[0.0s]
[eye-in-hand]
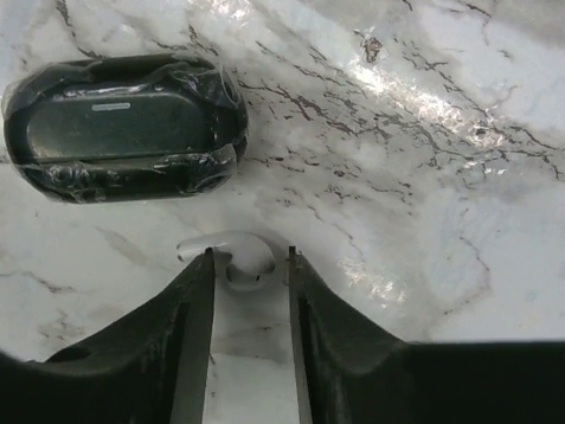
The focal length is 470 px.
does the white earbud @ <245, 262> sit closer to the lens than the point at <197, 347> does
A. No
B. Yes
A
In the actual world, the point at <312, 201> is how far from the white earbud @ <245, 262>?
3.0 centimeters
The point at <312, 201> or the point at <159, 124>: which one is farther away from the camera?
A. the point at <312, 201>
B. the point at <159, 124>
A
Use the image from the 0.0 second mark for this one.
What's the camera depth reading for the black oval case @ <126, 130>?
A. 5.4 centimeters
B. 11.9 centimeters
B
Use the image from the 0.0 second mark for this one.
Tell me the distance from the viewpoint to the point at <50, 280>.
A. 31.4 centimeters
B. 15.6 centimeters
B
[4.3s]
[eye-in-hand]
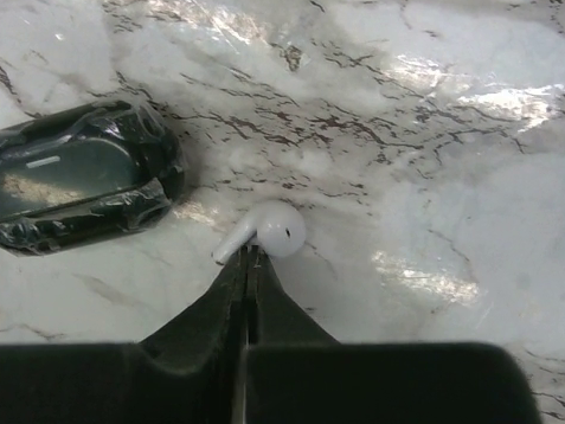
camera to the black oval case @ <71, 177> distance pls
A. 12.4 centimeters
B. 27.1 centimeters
A
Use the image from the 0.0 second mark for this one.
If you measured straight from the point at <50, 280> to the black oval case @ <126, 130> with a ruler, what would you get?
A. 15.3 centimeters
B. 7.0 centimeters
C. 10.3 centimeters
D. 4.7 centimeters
B
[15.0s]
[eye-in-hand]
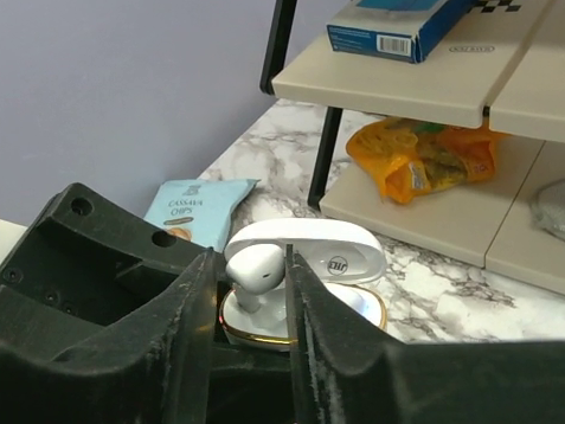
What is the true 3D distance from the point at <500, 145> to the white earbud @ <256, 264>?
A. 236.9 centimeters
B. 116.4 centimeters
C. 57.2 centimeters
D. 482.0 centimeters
C
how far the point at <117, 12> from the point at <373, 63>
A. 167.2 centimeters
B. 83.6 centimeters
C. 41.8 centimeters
C
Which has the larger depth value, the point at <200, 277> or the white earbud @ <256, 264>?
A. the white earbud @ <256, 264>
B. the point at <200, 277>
A
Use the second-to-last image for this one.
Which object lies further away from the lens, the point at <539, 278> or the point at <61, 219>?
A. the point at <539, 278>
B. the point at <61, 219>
A
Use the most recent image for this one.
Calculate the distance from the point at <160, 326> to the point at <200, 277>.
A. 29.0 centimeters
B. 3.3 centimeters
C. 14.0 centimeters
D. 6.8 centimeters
B
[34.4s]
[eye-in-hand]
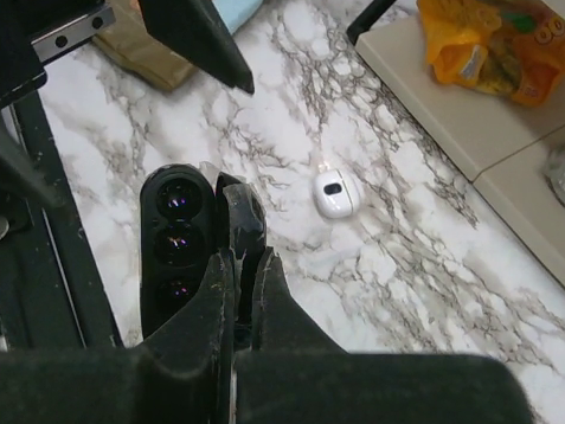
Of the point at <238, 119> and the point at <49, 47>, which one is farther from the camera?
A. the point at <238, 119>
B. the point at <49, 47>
A
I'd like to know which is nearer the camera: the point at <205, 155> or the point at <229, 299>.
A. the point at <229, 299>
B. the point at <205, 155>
A
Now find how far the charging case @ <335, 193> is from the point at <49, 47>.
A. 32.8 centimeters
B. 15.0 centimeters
A
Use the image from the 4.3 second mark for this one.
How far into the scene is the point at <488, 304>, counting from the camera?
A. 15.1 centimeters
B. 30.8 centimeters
A
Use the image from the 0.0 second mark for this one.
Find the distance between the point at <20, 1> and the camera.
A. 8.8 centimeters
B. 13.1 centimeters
B
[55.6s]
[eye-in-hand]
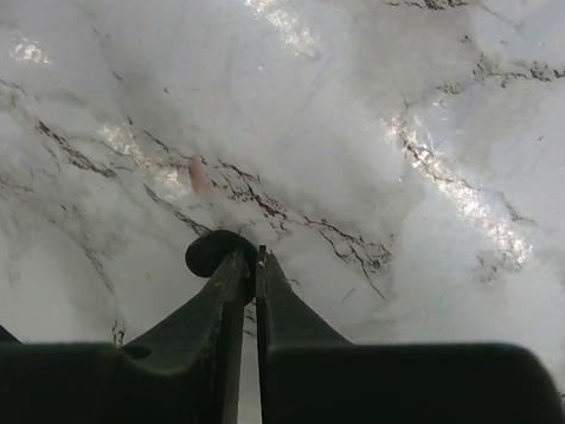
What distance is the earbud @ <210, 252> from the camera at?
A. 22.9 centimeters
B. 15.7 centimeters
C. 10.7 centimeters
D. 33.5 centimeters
B
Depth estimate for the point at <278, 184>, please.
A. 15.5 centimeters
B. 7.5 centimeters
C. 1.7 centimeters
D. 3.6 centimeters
A
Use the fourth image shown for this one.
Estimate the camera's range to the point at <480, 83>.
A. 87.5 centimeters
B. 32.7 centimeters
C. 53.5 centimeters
C
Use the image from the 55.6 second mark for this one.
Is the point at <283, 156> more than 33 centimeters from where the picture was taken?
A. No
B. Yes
A
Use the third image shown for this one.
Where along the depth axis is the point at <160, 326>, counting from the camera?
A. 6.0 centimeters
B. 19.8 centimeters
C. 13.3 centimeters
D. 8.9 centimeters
D
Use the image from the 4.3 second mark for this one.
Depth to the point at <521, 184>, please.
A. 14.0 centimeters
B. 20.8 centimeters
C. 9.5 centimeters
A
